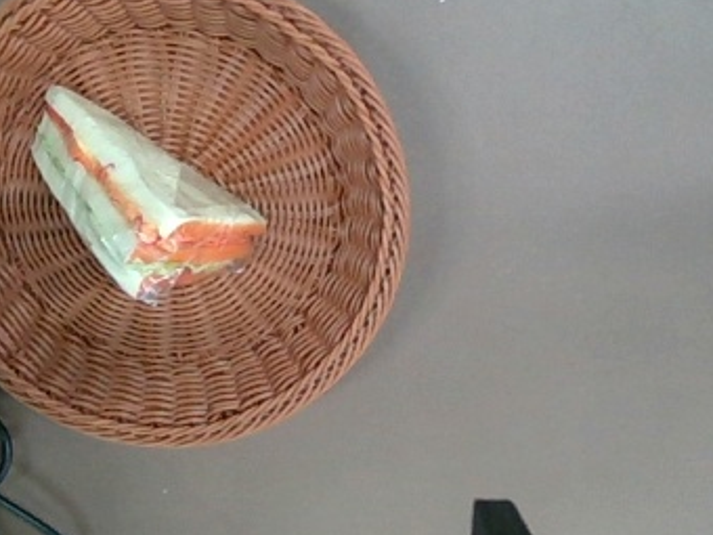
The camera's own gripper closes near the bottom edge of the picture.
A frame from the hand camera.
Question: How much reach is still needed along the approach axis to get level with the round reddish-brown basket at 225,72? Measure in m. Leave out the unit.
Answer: 0.350

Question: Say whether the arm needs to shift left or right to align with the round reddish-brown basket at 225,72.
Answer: left

